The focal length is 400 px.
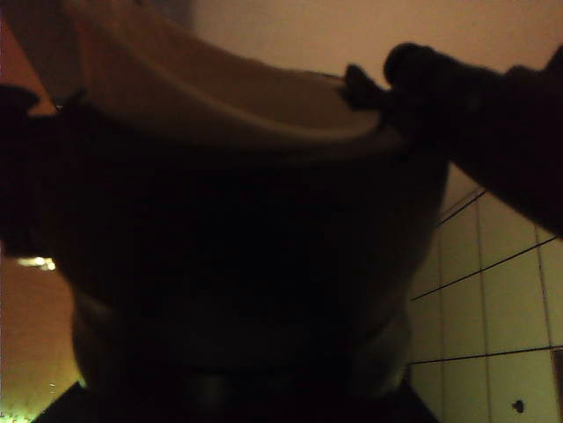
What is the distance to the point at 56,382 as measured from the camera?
0.778 metres

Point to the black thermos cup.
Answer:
(238,264)

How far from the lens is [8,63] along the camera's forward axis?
466 millimetres

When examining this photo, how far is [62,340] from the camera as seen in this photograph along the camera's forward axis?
0.769m

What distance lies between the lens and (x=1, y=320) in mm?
547

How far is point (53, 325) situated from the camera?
72.0cm
